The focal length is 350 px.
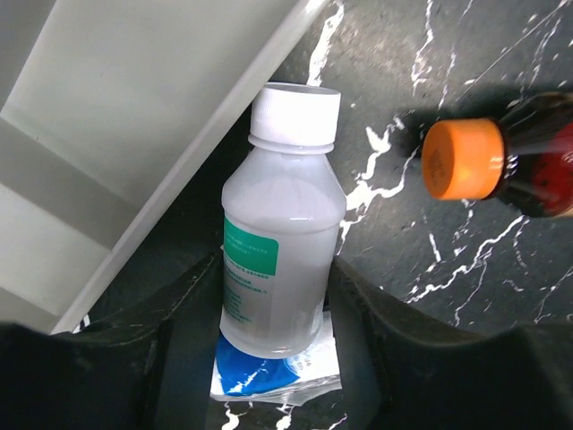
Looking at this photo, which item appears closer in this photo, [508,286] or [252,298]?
[252,298]

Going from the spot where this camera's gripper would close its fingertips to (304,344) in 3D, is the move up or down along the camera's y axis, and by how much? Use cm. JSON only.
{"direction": "down", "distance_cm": 3.2}

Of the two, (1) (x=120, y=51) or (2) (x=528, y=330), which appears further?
(1) (x=120, y=51)

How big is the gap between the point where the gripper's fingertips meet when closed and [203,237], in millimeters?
38

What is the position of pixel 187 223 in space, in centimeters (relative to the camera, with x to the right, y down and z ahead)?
(-4.2, 0.3, 16.1)

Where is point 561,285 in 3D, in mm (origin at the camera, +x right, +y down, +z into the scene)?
(148, 36, 182)

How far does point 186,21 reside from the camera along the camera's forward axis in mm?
123

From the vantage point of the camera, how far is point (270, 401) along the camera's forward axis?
211 mm

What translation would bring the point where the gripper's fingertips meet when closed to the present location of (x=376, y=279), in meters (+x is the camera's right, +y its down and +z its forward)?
(0.050, 0.013, 0.027)

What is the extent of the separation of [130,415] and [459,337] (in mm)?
62

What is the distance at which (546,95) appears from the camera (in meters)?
0.119

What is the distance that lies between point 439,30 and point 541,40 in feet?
0.131

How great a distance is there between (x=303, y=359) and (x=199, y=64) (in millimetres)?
131

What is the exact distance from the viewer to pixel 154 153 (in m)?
0.143

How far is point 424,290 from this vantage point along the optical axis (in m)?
0.181

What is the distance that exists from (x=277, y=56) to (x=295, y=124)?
20 millimetres

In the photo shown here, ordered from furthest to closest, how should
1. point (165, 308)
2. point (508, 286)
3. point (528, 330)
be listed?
point (508, 286)
point (165, 308)
point (528, 330)

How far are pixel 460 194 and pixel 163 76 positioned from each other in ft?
0.382

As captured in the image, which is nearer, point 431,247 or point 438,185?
point 438,185

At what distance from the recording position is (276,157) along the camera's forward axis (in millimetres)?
113

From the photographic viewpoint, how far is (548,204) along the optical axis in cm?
11.8

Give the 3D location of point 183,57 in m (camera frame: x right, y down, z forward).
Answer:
(-0.036, -0.059, 0.128)

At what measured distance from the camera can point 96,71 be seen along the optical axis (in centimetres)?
12.9

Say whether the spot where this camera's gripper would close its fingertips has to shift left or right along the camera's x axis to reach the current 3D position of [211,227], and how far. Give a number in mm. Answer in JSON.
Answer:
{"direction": "left", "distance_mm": 30}

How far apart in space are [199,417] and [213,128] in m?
0.087

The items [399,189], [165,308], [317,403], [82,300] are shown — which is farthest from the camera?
[317,403]

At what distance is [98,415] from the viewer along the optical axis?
5.3cm
